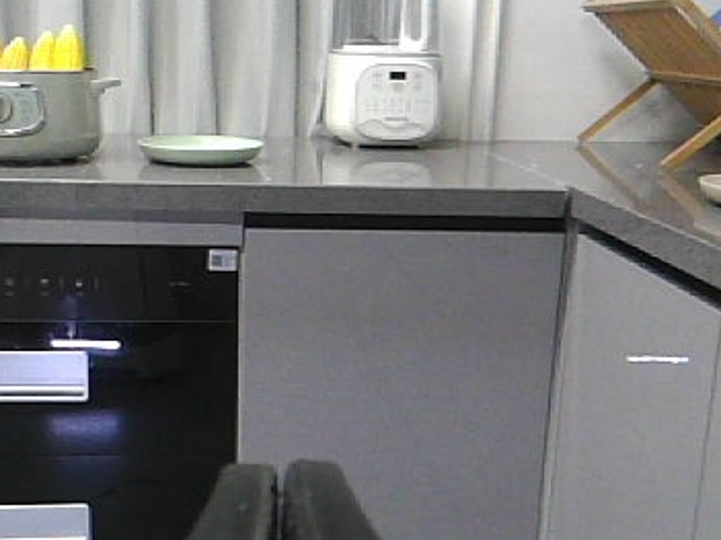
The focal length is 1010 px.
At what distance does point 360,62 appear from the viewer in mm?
1822

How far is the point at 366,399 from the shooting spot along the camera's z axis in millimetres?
1506

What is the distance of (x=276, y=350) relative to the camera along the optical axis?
4.815 feet

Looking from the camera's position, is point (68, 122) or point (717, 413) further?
point (68, 122)

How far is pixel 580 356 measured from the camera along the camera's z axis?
56.82 inches

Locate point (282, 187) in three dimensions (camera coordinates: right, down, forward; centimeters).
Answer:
(-10.8, -11.4, 140.9)

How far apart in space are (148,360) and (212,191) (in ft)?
0.862

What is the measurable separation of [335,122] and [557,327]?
0.612 meters

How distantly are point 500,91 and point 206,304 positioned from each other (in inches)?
35.93

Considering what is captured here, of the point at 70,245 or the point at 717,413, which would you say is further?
the point at 70,245

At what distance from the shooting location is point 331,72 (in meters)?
1.889

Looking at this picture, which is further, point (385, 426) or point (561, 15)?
point (561, 15)

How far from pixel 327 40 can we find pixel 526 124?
0.444 m

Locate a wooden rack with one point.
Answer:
(705, 79)

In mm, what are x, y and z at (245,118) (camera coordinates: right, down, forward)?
(-229, -303, 2027)

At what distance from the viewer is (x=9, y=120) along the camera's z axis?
1420mm

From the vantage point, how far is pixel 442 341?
150.2 cm

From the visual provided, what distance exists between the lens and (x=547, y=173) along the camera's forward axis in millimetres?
1620

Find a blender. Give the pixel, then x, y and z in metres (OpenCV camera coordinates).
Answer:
[385, 42], at (0.045, -0.423, 1.910)
